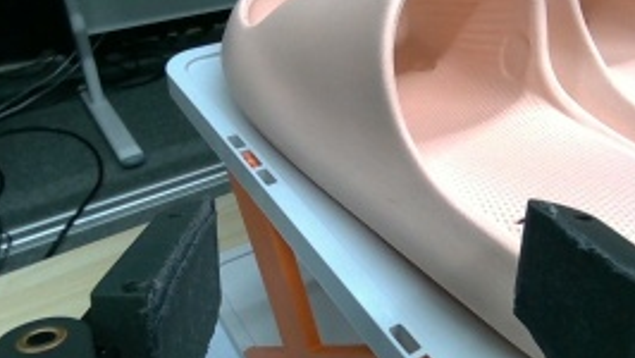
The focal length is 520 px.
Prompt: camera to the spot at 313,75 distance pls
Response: 0.183m

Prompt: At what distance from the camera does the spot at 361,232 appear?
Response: 0.176m

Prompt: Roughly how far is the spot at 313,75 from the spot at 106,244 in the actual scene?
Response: 0.312m

